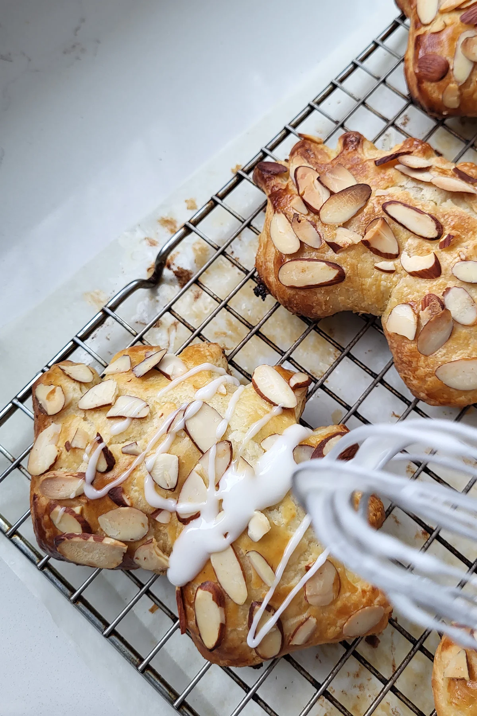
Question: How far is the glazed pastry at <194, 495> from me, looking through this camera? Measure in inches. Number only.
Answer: 11.4

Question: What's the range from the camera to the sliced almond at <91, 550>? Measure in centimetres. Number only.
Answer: 29.8

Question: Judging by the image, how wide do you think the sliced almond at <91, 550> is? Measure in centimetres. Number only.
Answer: 1.0

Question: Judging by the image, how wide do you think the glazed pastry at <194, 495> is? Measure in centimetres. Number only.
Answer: 7.6

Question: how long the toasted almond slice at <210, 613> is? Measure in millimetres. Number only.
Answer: 20

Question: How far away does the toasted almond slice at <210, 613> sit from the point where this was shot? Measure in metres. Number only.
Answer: 0.290

